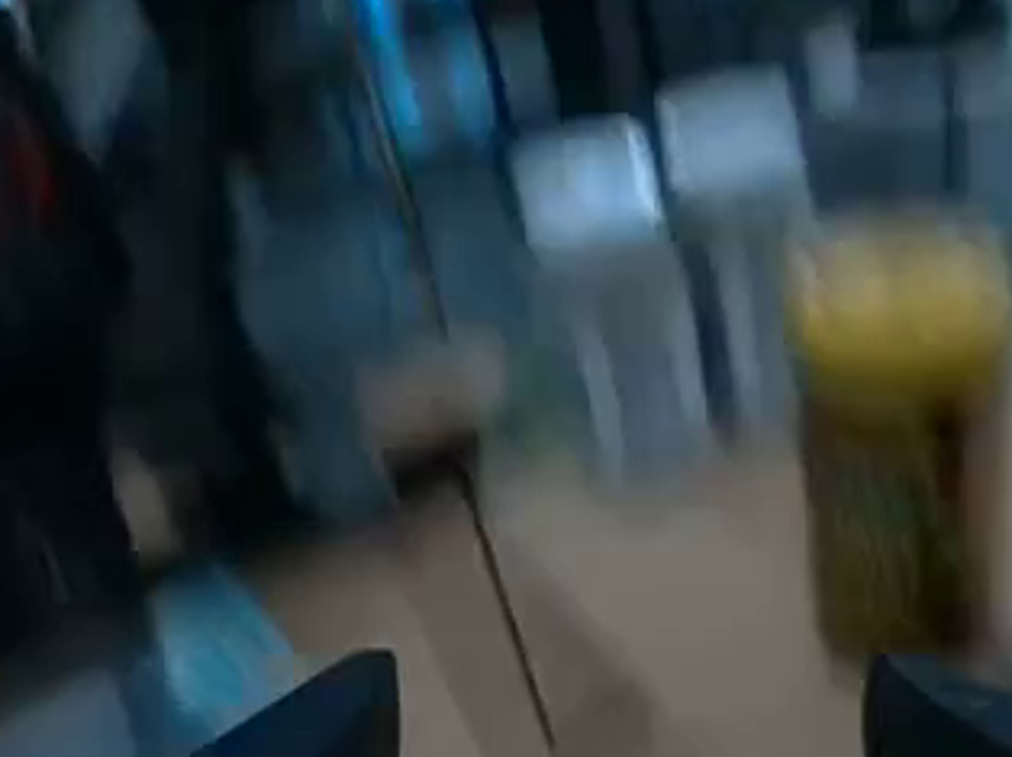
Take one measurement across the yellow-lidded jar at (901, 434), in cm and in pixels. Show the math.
True size ≈ 4.5 cm
Edge pixels: (804, 434), (997, 434)
Apparent size = 997 - 804 = 193 px
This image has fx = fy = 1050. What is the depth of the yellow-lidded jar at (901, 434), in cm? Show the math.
Distance from the camera = focal length · true size / apparent size = 1050 · 4.5 / 193 = 24.5 cm
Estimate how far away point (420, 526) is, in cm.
65.6
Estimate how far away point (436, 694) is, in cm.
52.9
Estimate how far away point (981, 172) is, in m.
2.861
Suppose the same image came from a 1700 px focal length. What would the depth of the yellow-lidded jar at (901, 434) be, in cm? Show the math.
Distance from the camera = focal length · true size / apparent size = 1700 · 4.5 / 193 = 39.6 cm
